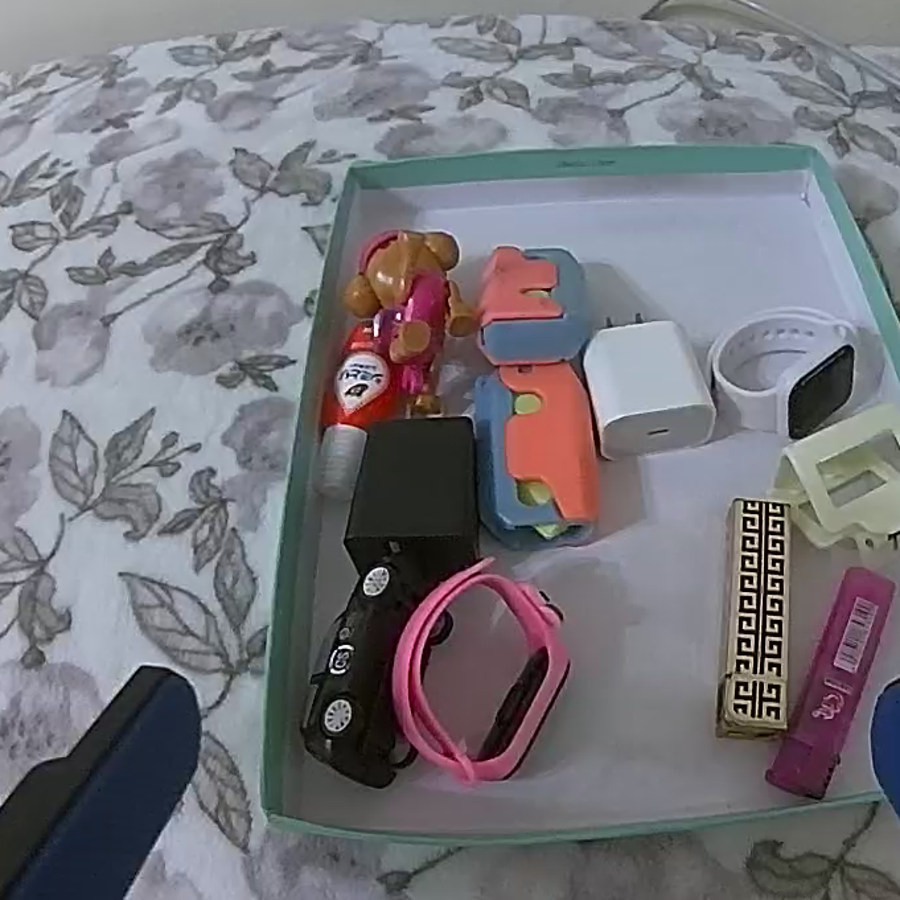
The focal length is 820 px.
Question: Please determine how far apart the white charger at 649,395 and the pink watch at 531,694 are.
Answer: 4.4 inches

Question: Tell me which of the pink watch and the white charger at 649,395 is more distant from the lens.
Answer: the white charger

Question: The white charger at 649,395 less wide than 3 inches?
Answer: yes

